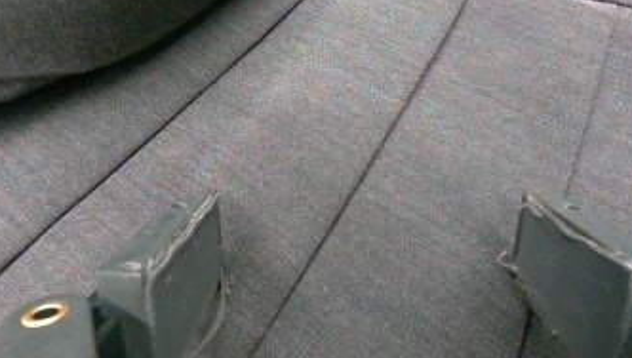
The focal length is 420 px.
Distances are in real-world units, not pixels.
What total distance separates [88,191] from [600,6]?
0.585 ft

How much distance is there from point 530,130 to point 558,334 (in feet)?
0.220

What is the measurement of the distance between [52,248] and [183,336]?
0.054 m

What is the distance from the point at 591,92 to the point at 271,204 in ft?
0.346

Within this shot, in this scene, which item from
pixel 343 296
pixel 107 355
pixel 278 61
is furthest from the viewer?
pixel 278 61

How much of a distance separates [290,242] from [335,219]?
0.014 metres

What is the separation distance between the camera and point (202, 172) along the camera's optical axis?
0.121 m

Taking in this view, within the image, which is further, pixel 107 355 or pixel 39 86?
pixel 39 86

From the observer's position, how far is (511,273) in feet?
0.331

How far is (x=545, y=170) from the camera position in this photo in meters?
0.115

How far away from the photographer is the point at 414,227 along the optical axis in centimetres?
10.9

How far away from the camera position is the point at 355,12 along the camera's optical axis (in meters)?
0.151

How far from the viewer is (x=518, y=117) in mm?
124

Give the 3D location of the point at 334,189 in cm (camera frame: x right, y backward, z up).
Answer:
(0.5, -11.6, -0.3)

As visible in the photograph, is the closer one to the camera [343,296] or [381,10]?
[343,296]

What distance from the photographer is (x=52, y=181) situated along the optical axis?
0.112 metres

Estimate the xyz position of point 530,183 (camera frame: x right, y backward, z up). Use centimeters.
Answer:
(6.0, -11.3, -0.1)

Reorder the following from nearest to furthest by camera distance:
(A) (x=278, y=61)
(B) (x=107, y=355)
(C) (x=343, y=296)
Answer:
(B) (x=107, y=355)
(C) (x=343, y=296)
(A) (x=278, y=61)

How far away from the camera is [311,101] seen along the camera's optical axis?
5.18 inches

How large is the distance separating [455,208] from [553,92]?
0.054 meters

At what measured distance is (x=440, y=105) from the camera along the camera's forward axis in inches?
5.04

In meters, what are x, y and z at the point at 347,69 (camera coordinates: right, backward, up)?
(0.011, -0.138, 0.036)
